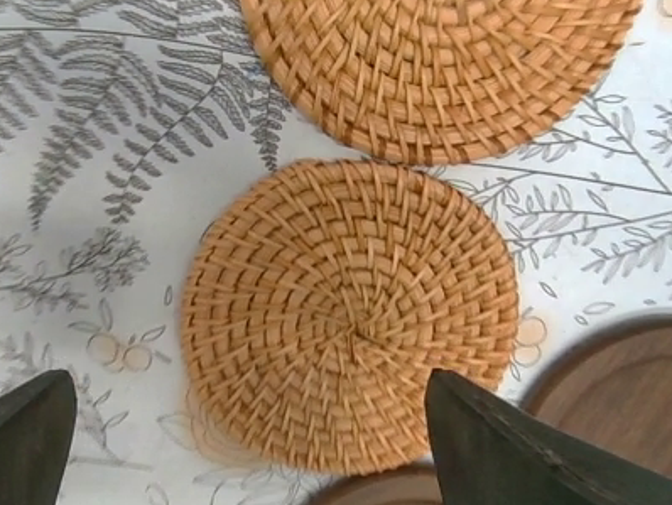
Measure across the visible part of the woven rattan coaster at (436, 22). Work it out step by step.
Actual size ≈ 9.9 cm
Opposite edges: (249, 25), (628, 25)
Size in pixels = 628 − 249 = 379 px
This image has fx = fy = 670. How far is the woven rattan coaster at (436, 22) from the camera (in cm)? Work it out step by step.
Depth = focal length × actual size / size in pixels = 670 × 9.9 / 379 = 17.5 cm
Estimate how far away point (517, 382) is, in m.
0.208
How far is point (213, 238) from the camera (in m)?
0.184
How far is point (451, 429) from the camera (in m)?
0.131
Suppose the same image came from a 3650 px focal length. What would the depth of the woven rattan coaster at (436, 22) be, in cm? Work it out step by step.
Depth = focal length × actual size / size in pixels = 3650 × 9.9 / 379 = 95.3 cm
